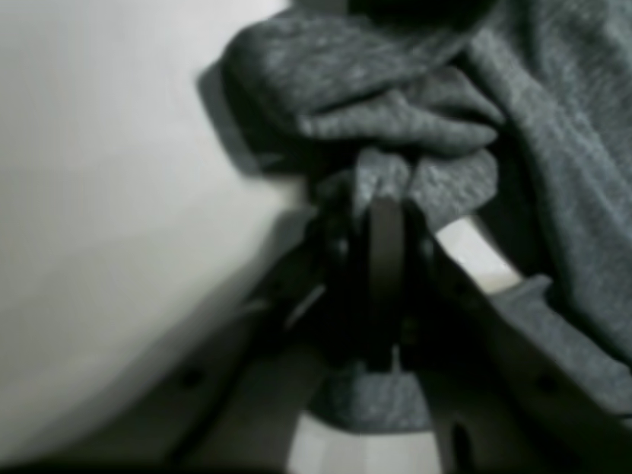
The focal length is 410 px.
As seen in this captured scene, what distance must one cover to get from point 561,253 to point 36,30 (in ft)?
0.563

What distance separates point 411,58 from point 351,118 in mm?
25

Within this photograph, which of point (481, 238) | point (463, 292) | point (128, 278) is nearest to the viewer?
point (463, 292)

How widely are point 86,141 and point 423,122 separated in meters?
0.085

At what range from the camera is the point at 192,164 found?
11.1 centimetres

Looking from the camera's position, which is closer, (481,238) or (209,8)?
(209,8)

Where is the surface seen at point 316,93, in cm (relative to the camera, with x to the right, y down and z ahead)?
(0.1, -3.5, 10.2)

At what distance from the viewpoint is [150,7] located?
0.350 ft

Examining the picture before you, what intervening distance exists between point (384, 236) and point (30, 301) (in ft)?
0.262

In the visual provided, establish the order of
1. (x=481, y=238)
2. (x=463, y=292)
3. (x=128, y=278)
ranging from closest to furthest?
(x=463, y=292) → (x=128, y=278) → (x=481, y=238)

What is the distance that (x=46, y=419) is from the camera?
10.0 cm

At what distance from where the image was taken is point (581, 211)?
0.494 feet

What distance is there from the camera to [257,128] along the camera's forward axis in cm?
11.8

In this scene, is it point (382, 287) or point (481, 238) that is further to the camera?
point (481, 238)

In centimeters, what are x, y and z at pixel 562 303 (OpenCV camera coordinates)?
(10.4, 2.8, 16.1)

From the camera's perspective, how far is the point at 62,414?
0.332 feet

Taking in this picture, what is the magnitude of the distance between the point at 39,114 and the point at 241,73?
4.5cm

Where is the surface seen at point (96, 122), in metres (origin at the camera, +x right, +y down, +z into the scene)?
(-0.050, -0.026, 0.103)

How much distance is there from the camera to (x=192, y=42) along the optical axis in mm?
111

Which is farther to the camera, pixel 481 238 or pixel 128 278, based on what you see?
pixel 481 238

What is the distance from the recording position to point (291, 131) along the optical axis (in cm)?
10.7

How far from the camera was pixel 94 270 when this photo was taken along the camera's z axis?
4.07 inches
